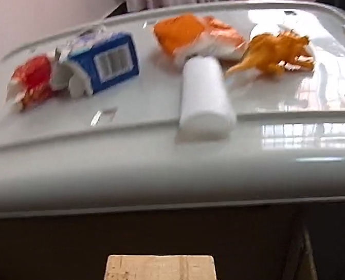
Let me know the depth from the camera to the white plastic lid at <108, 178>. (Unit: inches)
7.9 inches
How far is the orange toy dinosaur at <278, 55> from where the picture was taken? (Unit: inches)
10.9 inches
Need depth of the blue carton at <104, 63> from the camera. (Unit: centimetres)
30.9 centimetres
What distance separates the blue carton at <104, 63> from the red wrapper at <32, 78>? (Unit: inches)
3.7 inches
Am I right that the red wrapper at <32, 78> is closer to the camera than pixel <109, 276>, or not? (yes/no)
no
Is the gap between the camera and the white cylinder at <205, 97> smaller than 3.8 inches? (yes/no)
no
